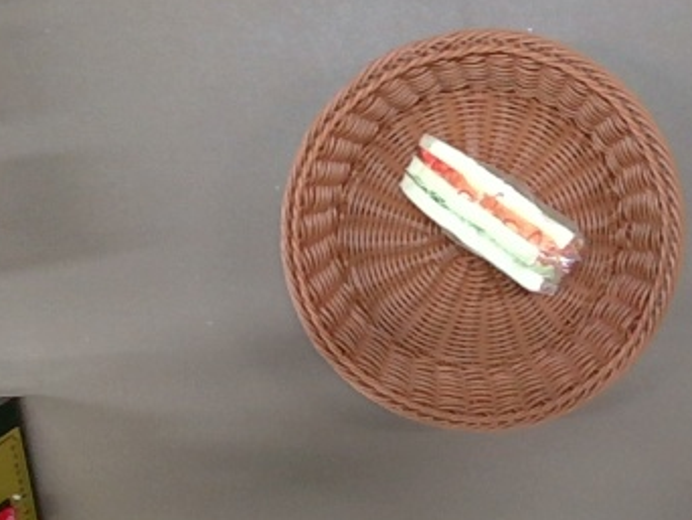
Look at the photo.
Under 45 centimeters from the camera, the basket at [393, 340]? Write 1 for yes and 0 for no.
0
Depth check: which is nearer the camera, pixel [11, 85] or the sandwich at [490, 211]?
The sandwich at [490, 211].
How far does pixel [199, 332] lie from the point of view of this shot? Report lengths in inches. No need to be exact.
26 inches.
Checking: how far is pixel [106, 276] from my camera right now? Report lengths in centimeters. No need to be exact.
66 centimeters.
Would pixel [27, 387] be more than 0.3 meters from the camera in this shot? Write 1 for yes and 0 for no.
1
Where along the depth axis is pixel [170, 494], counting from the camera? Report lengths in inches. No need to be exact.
27 inches.
